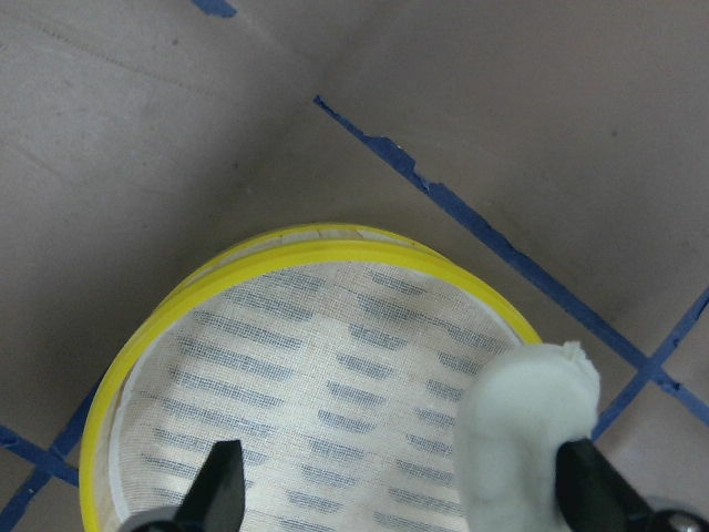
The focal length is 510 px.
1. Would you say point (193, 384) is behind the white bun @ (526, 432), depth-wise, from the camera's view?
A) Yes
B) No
A)
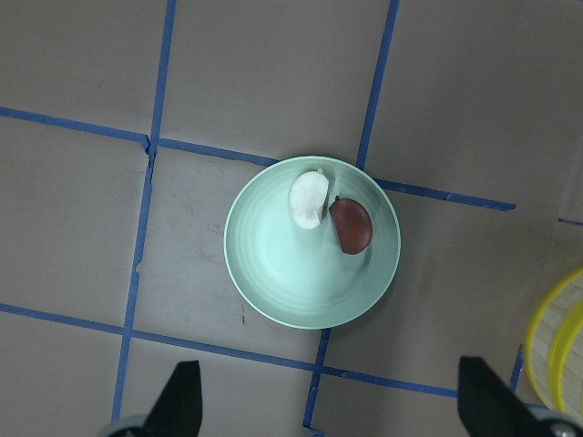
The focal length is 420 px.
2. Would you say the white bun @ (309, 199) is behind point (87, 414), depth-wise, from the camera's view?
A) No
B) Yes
A)
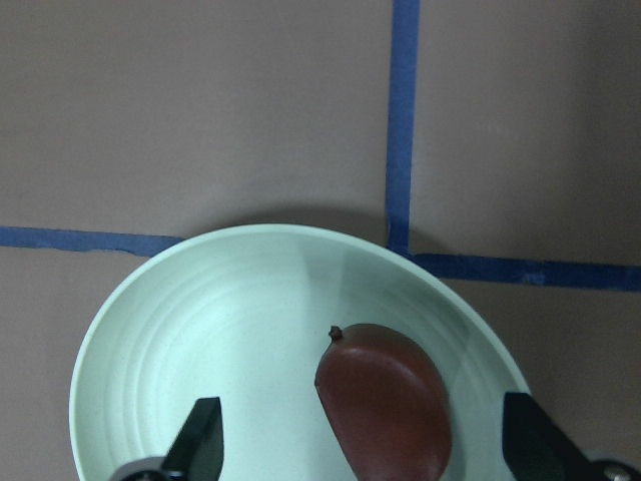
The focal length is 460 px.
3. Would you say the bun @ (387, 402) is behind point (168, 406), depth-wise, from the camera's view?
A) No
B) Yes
A)
